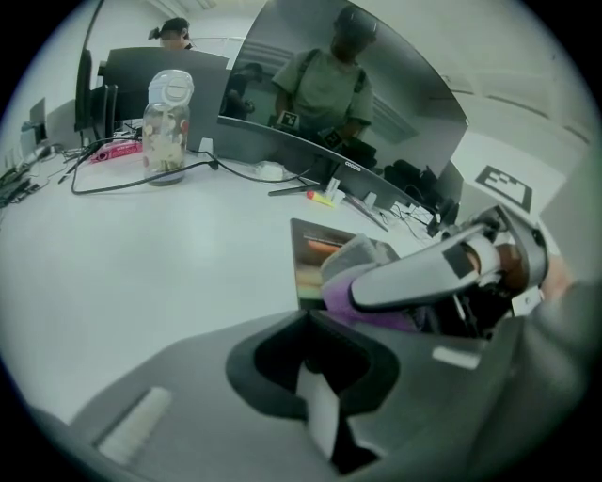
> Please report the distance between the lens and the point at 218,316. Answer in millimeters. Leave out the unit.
91
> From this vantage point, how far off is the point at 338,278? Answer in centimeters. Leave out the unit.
10.6
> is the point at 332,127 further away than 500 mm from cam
no
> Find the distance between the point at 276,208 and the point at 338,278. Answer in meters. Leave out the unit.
0.176
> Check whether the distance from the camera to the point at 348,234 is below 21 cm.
no
